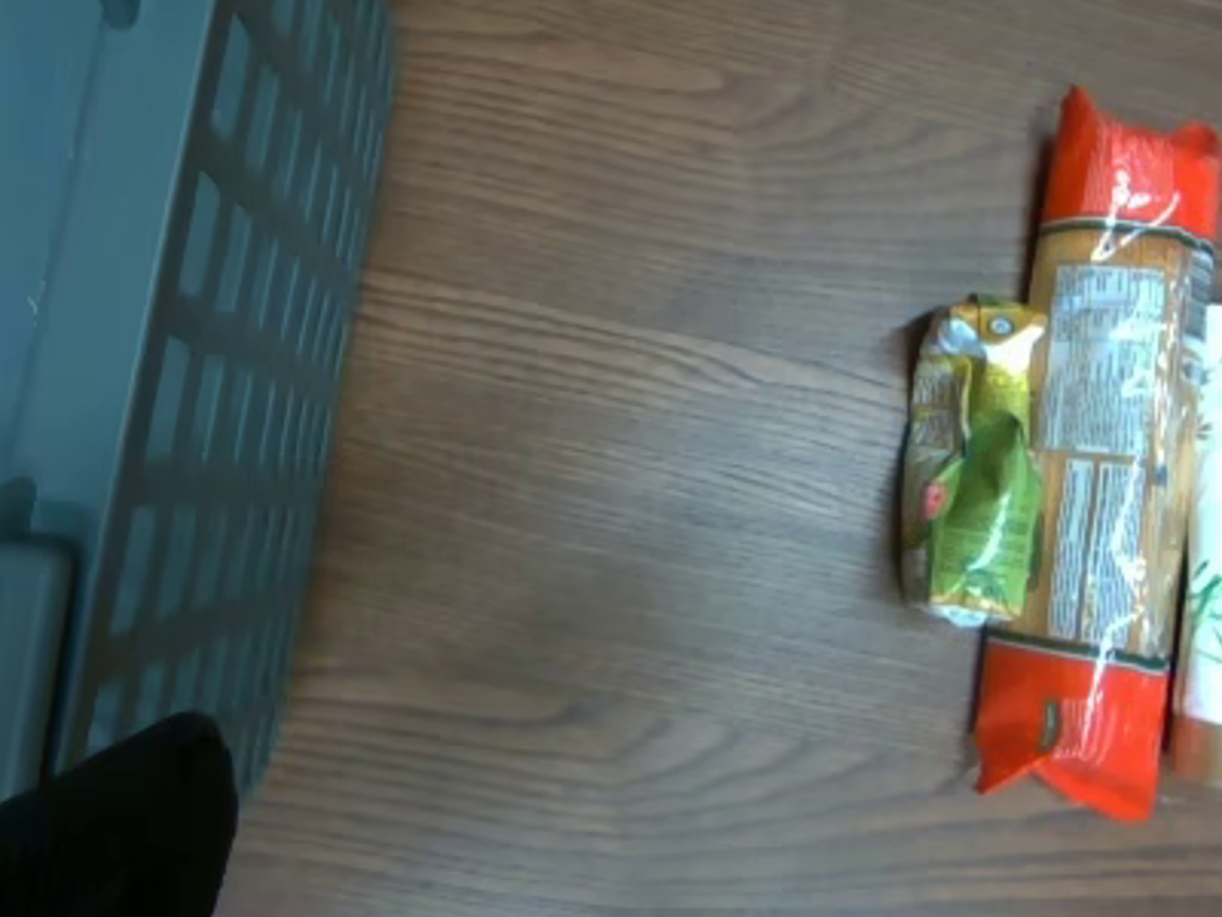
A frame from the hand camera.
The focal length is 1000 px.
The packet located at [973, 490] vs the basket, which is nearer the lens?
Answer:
The basket.
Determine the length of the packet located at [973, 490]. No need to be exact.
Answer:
~13 cm.
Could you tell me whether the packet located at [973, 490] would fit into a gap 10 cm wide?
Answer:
Yes.
